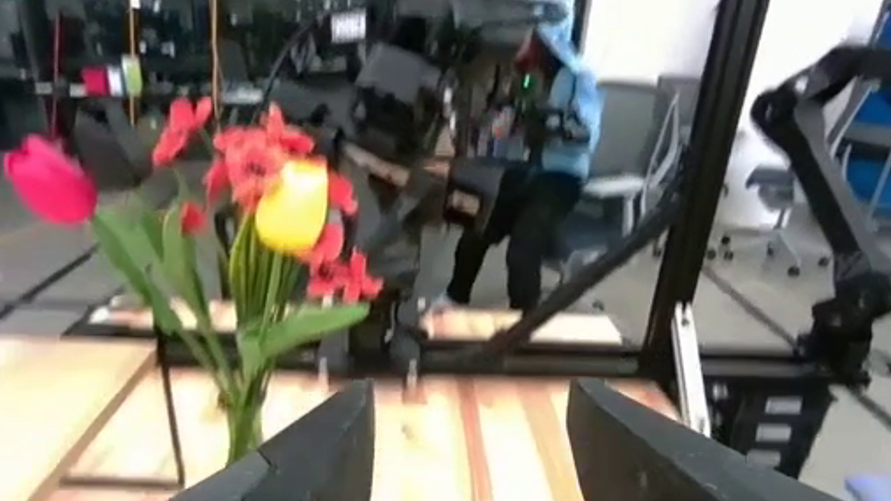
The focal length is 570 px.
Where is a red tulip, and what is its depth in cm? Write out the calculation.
Location: (57, 188)
Edges: (27, 206), (72, 162)
Size in pixels = sqrt((72 - 27)^2 + (206 - 162)^2) = 63 px
Real size: about 3.4 cm
Distance from the camera = focal length * real size / size in pixels = 570 * 3.4 / 63 = 30.8 cm
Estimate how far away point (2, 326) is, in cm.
244.7
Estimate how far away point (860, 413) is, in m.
2.241
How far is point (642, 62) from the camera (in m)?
3.995
